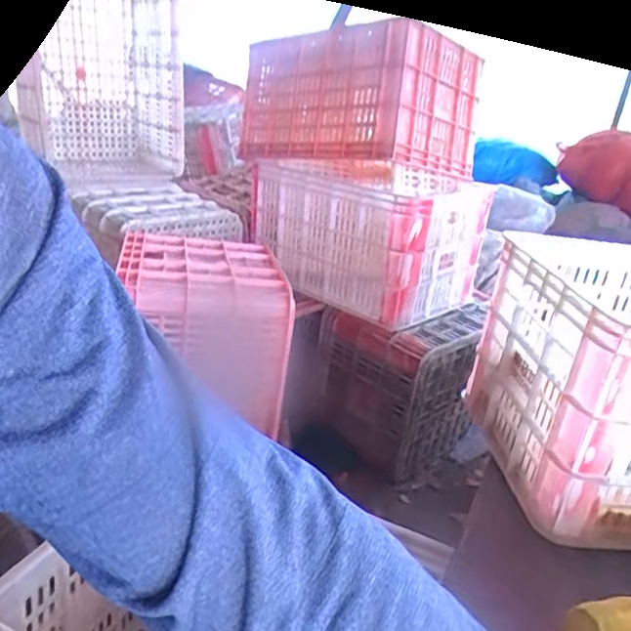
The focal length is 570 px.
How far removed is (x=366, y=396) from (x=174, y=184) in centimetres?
77.6

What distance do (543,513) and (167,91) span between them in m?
1.382

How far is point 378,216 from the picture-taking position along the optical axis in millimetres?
1147

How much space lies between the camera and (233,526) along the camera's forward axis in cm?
24.5

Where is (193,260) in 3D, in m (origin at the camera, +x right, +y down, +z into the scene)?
(-0.221, -0.100, 1.026)

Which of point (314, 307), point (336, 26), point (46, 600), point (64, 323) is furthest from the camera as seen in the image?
point (314, 307)

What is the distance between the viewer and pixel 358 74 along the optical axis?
3.804 feet

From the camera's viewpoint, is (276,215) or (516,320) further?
(276,215)

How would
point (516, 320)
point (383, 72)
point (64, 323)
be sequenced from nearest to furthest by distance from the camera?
point (64, 323), point (516, 320), point (383, 72)

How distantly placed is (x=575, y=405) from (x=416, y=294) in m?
0.637

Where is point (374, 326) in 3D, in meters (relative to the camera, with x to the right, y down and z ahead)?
(0.130, 0.025, 1.243)

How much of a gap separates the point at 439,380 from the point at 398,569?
1.005 meters

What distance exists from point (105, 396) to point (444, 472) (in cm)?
126.6

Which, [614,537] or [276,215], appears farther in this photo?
[276,215]

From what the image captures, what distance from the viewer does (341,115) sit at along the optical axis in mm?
1204

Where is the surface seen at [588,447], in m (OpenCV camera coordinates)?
(0.294, 0.143, 0.609)

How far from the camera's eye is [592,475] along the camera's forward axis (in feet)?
2.041

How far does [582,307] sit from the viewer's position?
623 millimetres

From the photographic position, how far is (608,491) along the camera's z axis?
639 millimetres

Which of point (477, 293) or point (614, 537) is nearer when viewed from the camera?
point (614, 537)

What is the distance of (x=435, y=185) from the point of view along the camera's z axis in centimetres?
127.4

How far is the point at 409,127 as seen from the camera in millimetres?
1147

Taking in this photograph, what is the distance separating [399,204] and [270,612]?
95.0cm
